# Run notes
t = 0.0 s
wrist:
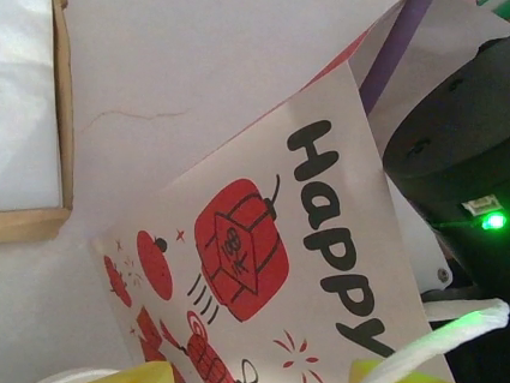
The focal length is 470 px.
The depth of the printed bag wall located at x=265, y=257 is 0.155 meters.
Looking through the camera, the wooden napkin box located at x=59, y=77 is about 0.321 meters away.
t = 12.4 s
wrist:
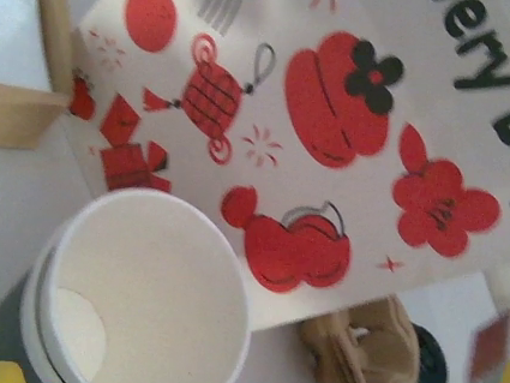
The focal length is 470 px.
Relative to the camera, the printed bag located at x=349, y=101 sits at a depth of 0.197 meters.
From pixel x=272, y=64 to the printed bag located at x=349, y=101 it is 0.041 meters.
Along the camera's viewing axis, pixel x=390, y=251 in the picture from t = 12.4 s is 0.201 meters out.
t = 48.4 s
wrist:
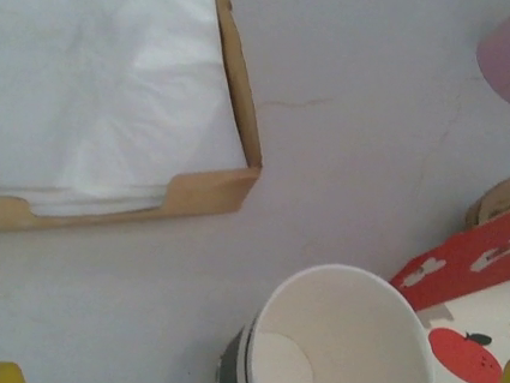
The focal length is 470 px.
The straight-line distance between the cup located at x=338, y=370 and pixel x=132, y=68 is 0.252 meters.
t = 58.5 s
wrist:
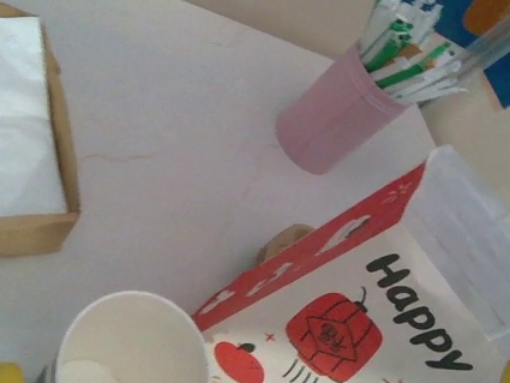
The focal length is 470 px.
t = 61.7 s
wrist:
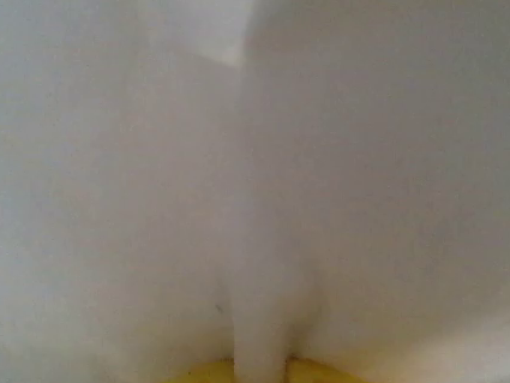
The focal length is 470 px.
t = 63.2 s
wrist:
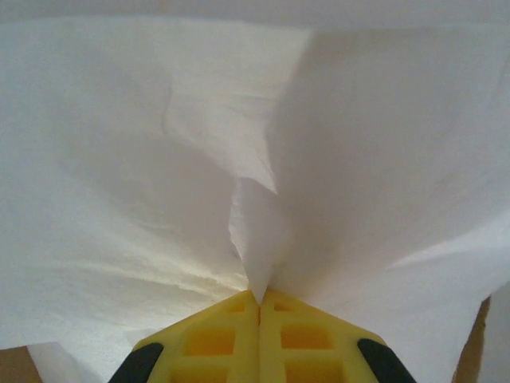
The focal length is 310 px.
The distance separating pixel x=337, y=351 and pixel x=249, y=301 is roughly 0.029 meters.
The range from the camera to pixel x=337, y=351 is 0.060 meters.
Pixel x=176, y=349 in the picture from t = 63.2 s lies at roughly 0.061 meters from the camera.
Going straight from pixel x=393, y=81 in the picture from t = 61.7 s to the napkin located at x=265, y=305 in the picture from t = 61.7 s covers 0.042 meters.
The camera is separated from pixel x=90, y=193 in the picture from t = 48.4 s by 0.302 meters.
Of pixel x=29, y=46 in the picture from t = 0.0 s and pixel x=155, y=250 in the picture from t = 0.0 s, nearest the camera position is pixel x=155, y=250 in the picture from t = 0.0 s.
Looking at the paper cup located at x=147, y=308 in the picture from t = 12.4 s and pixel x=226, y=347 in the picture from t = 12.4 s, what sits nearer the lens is pixel x=226, y=347 in the picture from t = 12.4 s.
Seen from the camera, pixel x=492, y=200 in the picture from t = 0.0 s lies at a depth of 0.088 meters.
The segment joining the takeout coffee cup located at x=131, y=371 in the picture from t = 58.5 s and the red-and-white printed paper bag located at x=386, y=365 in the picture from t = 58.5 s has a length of 0.182 meters.
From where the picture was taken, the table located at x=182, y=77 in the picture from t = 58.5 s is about 0.590 meters away.
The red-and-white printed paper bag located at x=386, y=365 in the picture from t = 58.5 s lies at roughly 0.237 meters from the camera.
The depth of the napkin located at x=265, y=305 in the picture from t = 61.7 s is 0.080 meters.
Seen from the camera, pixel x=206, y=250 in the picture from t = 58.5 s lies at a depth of 0.479 meters.
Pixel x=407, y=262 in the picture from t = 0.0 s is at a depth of 0.114 meters.
